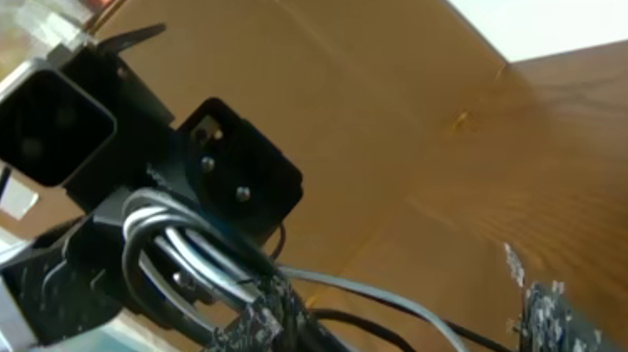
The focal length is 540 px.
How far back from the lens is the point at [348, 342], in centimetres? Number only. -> 79.5
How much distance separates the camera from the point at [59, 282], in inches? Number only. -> 13.1
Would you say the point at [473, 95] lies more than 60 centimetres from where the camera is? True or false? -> True.
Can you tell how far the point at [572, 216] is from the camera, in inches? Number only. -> 21.4
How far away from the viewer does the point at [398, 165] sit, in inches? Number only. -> 40.1
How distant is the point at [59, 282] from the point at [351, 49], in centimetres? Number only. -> 75.1
